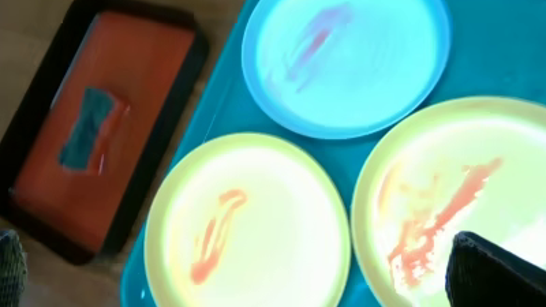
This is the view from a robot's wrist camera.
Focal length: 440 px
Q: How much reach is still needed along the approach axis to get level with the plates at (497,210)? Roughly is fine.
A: 7 in
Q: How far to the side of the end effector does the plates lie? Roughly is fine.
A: right by 8 in
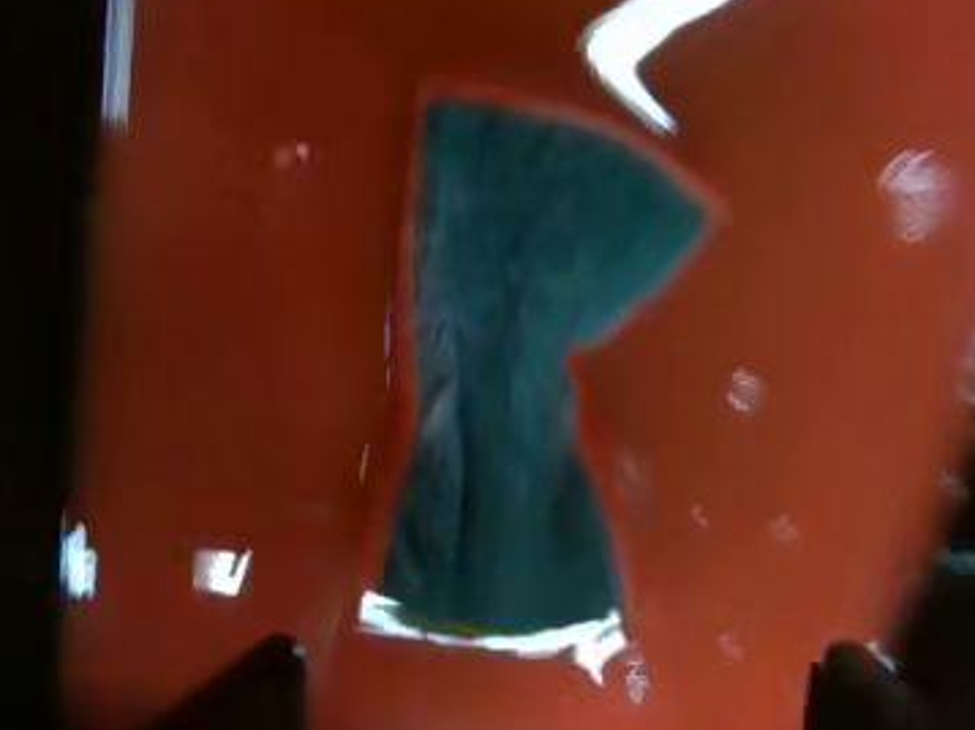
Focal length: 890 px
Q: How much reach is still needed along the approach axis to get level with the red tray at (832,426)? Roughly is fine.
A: 3 in
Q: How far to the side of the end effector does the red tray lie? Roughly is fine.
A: right by 2 in
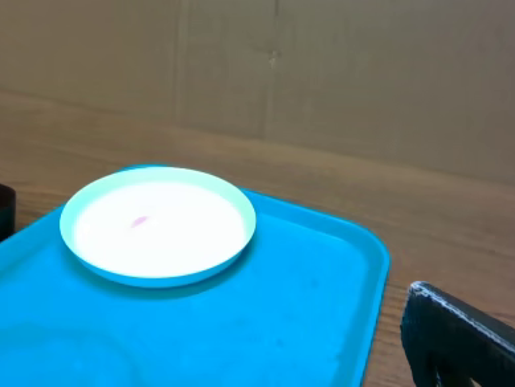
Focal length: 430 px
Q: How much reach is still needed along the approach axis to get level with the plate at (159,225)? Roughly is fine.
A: 11 in
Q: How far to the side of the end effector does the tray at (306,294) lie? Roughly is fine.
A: right by 4 in
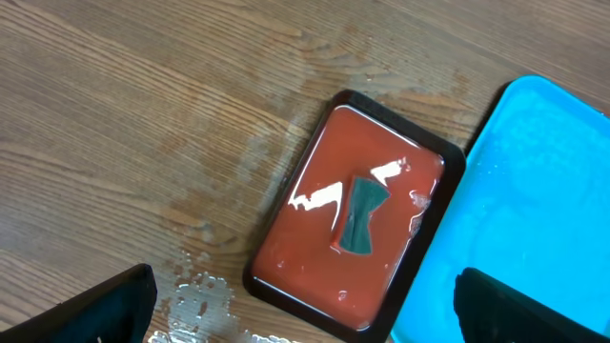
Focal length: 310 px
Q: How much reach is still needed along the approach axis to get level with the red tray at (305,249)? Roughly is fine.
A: 9 in
